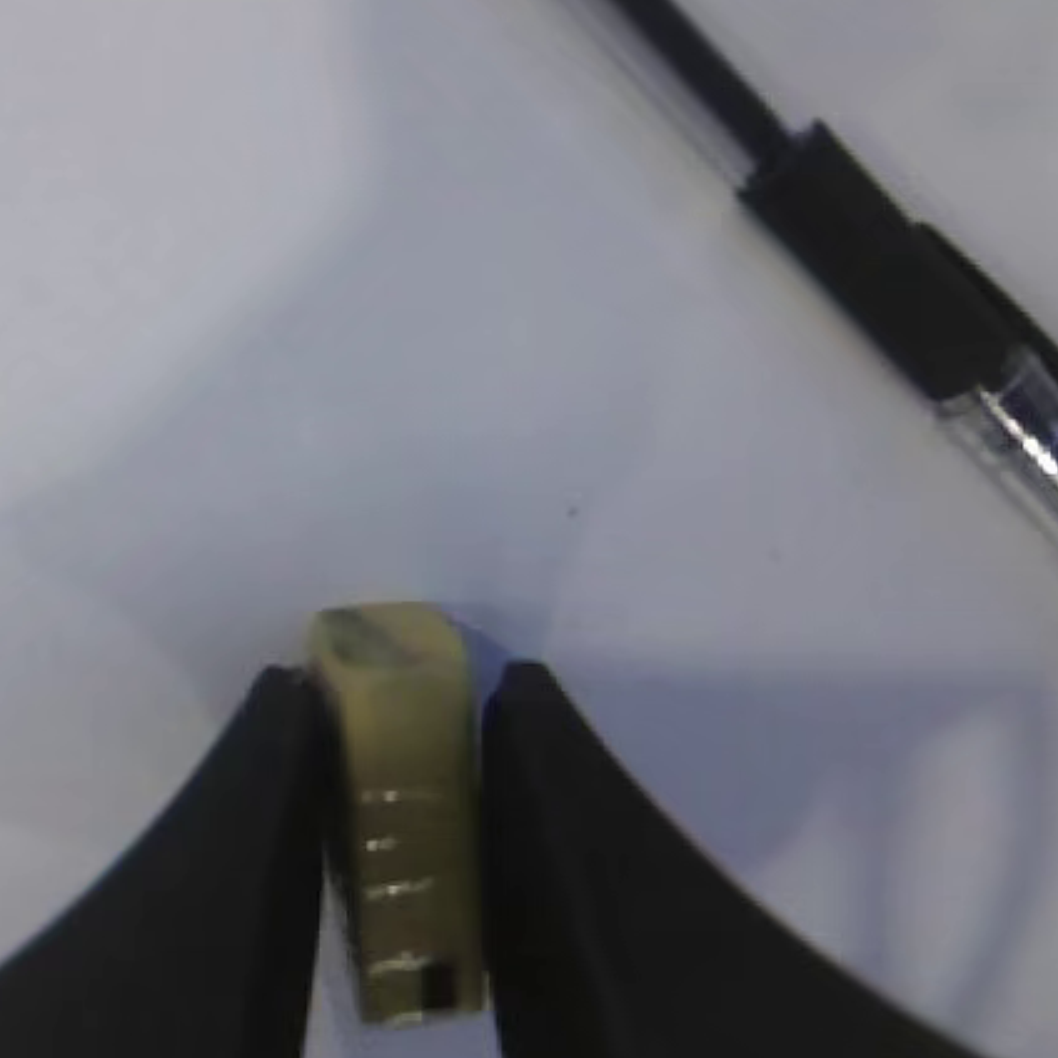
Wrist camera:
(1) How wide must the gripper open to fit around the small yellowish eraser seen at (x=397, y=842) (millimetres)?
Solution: 11 millimetres.
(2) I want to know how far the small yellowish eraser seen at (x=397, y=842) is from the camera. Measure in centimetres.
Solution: 10.4 centimetres.
